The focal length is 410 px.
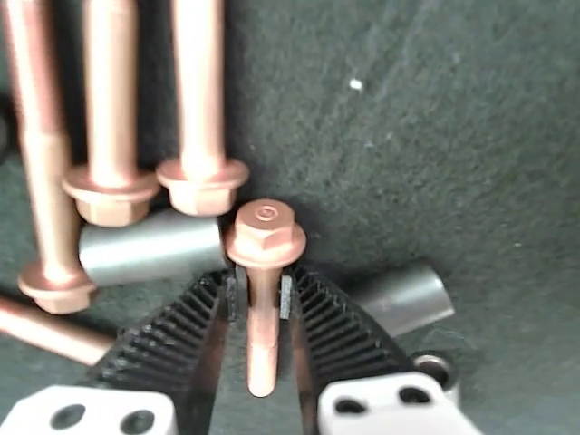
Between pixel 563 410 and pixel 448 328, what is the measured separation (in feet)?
0.255

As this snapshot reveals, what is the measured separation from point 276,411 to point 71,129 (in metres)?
0.148

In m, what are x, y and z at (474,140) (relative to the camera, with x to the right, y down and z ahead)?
(0.053, -0.020, 0.113)

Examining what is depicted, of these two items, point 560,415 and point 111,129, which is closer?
point 111,129

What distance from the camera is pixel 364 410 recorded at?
0.076 meters

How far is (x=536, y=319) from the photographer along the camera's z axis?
148 mm

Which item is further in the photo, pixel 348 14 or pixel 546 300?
pixel 546 300

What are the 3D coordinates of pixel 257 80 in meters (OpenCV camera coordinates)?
(-0.006, -0.034, 0.105)

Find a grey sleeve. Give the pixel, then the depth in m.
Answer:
(149, 246), 0.120 m

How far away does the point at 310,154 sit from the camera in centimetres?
11.6

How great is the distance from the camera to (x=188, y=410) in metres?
0.082

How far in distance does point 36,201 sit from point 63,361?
0.295 feet

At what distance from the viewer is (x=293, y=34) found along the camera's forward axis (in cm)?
9.9

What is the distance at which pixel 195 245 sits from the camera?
0.119 metres

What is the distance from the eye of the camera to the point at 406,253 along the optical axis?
134mm

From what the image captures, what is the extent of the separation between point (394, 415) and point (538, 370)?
12.5 cm

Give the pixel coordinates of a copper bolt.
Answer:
[263,237]

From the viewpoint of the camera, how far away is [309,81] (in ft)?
0.345
